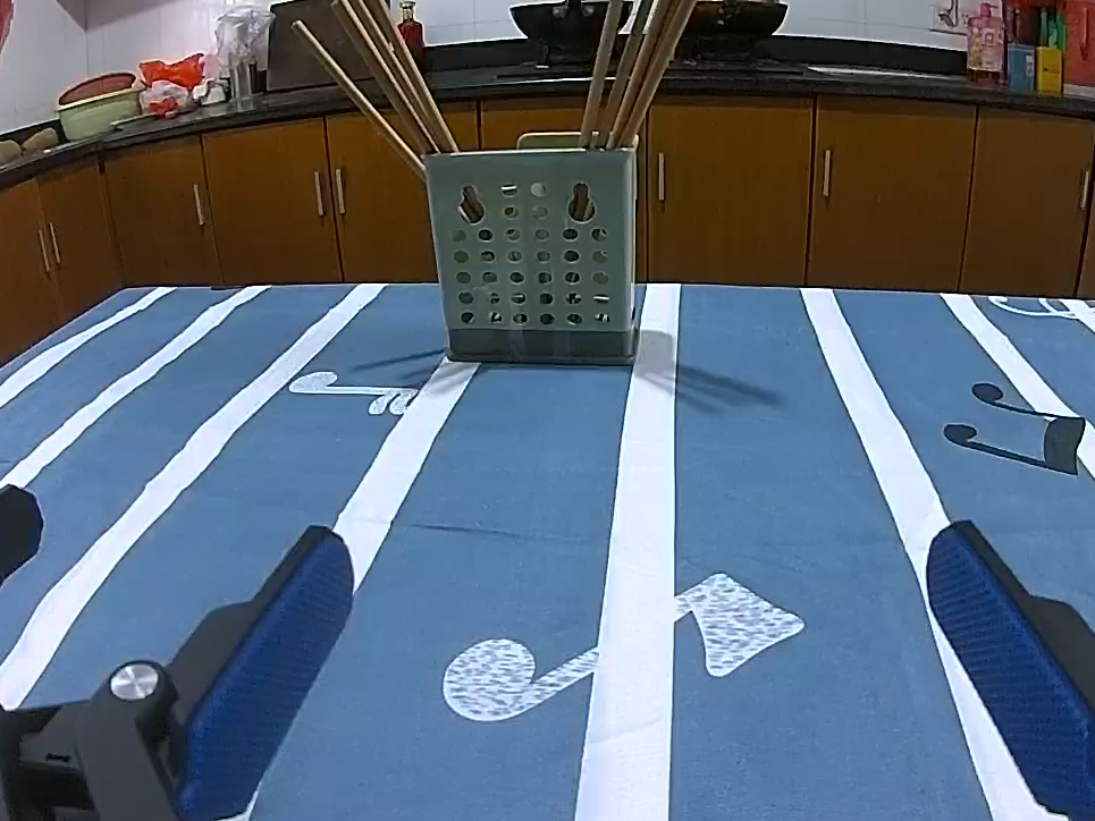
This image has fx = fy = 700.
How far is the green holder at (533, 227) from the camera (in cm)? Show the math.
True span ≈ 13.0 cm
Edges: (435, 248), (636, 248)
Span in the image = 636 − 435 = 201 px
Depth = focal length × true span / span in the image = 700 × 13.0 / 201 = 45.3 cm
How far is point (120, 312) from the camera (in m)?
0.554
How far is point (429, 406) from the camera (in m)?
0.410
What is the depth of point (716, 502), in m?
0.324
